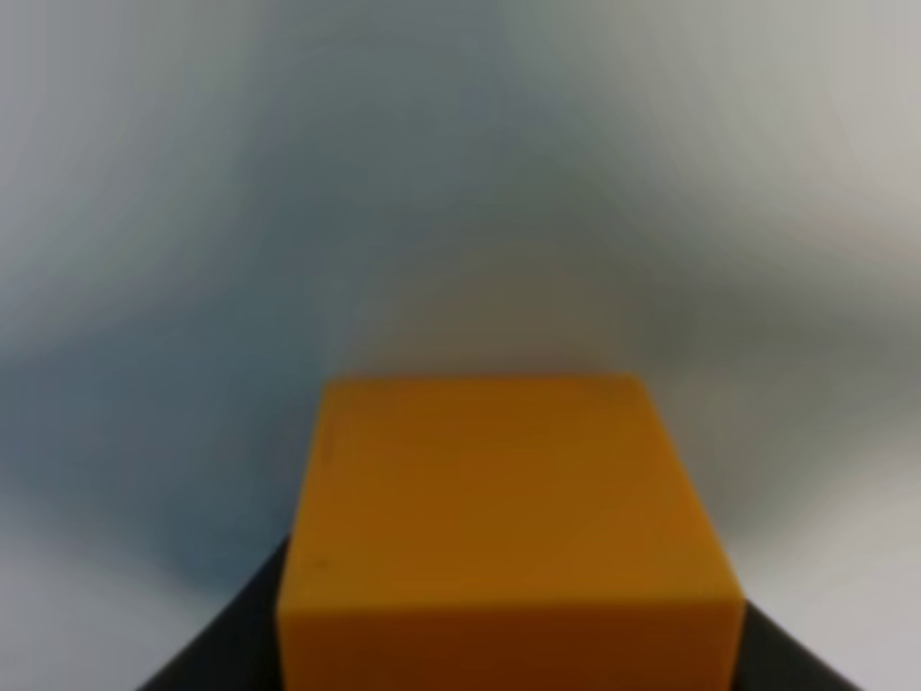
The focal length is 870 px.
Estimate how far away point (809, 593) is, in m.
0.135
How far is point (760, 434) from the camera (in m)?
0.120
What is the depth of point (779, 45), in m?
0.095
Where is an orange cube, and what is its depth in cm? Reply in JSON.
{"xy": [504, 534], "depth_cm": 8.2}
